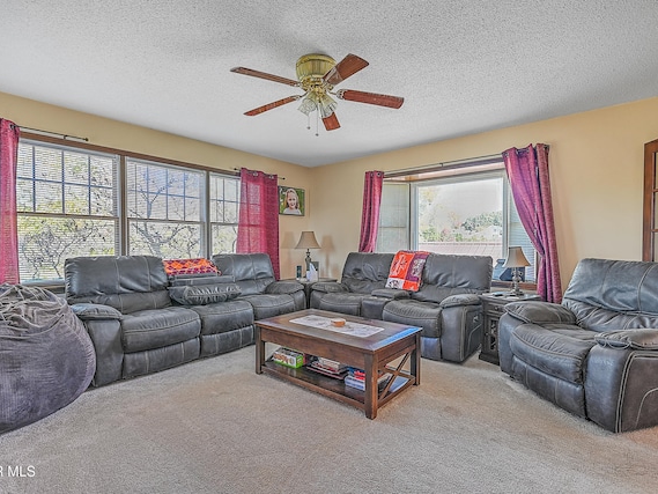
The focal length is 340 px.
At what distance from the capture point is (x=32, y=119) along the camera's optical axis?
3340 millimetres

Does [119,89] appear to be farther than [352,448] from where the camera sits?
Yes

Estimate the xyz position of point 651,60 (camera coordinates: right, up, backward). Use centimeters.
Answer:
(232, 134, -231)

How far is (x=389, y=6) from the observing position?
73.7 inches

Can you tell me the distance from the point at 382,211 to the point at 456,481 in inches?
153

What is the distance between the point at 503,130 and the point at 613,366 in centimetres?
287

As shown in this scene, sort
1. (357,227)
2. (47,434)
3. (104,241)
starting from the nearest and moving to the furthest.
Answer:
1. (47,434)
2. (104,241)
3. (357,227)

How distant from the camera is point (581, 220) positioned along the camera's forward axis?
338 cm

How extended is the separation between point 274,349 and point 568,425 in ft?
8.46

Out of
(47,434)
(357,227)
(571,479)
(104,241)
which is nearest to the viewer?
(571,479)

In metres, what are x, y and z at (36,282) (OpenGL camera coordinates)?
(-2.81, -0.34, -3.39)

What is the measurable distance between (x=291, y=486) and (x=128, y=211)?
11.8 feet

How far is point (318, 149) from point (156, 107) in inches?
83.3

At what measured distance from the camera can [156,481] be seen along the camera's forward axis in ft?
5.30

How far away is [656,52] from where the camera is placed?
7.24 feet

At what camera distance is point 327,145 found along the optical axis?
4.62 m

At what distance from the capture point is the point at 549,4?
5.93 ft

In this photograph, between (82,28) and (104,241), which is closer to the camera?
(82,28)

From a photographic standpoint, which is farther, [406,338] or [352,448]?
[406,338]

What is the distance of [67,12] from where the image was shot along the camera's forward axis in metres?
2.01

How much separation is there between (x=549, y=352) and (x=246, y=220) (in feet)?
13.2

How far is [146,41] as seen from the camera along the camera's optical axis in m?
2.28

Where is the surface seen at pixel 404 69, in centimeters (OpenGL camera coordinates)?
(58, 136, -256)
